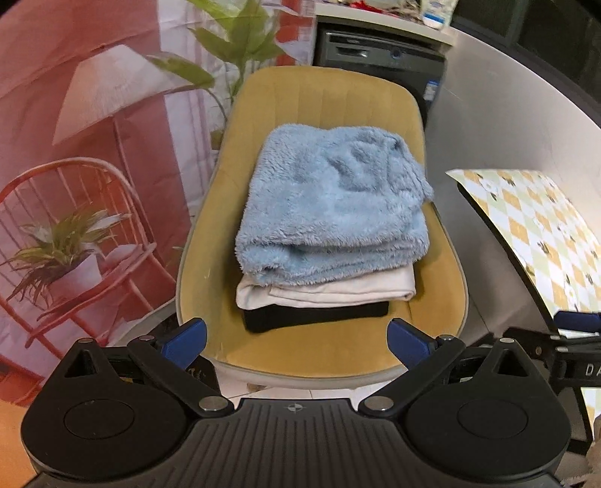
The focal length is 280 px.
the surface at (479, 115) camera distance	846mm
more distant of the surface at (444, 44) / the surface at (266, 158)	The surface at (444, 44)
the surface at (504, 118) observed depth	739mm
